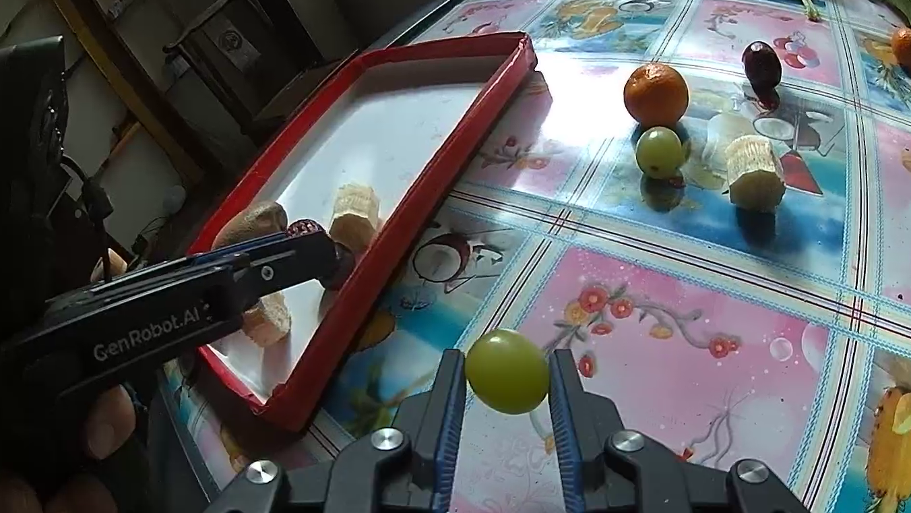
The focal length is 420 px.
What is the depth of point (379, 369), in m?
0.182
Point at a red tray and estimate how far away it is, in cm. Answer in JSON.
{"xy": [398, 120], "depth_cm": 30.6}
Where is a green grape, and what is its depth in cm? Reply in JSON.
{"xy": [507, 369], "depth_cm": 11.0}
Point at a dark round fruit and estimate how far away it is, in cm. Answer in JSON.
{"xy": [761, 62], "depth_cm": 19.1}
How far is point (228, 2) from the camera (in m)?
1.139
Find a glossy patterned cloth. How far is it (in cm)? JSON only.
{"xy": [787, 342], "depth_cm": 12.8}
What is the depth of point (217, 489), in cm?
16.2
